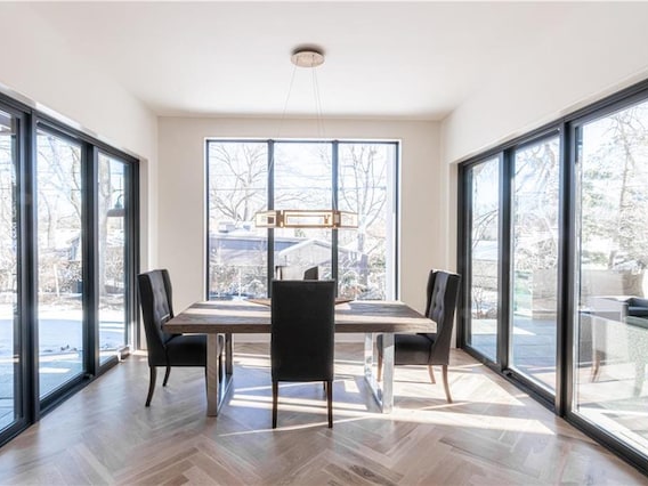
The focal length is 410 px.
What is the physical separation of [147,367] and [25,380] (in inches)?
55.4

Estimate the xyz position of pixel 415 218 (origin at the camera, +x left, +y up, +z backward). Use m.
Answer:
(-1.14, 0.31, -5.18)

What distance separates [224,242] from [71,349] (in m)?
2.14

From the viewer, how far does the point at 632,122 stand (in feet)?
8.44

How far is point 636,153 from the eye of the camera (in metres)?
2.55

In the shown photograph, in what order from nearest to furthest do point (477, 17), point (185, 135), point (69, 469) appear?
point (69, 469), point (477, 17), point (185, 135)

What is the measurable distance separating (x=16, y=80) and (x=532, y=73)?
3.61 meters

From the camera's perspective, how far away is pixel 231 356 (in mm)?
3847

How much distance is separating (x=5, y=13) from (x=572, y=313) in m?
4.20

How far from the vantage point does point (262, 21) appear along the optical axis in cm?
274

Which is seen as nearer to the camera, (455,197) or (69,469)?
(69,469)

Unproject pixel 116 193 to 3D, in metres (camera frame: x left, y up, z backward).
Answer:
(2.26, 0.54, -4.39)

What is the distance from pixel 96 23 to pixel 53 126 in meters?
0.91

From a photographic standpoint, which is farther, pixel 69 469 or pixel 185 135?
pixel 185 135

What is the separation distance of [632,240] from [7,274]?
398 cm

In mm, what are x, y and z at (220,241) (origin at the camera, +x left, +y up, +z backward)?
(1329, 22, -5213)

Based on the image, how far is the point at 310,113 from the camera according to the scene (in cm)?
484

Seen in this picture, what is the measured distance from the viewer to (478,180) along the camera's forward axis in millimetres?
4694

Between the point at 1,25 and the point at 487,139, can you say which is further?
the point at 487,139

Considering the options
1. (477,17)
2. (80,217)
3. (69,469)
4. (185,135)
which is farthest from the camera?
(185,135)

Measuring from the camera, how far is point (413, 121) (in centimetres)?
515

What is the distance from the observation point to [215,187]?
5206mm

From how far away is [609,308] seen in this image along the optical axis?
2.75 meters
